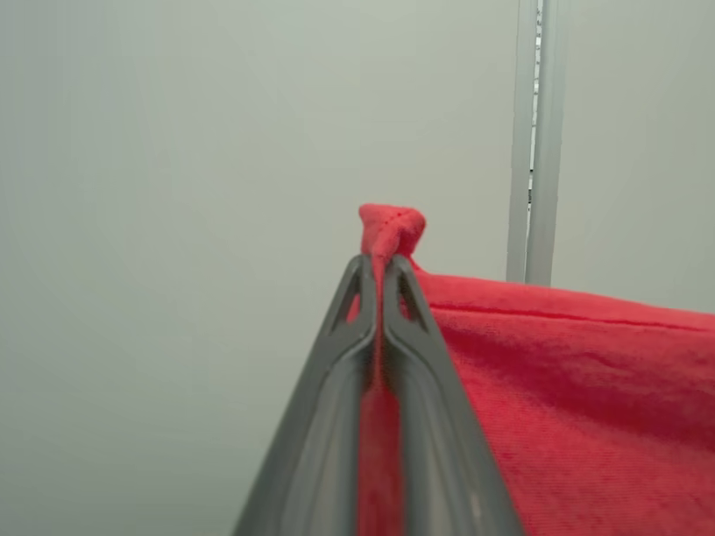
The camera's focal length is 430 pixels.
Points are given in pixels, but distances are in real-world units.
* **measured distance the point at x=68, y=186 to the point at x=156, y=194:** 4.7 inches
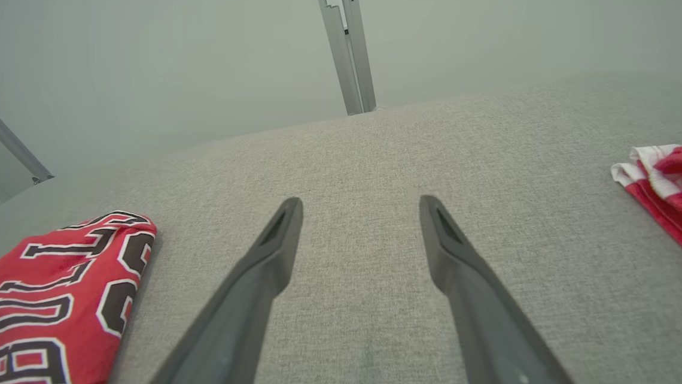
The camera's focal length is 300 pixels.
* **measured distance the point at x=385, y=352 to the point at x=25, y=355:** 7.9 inches
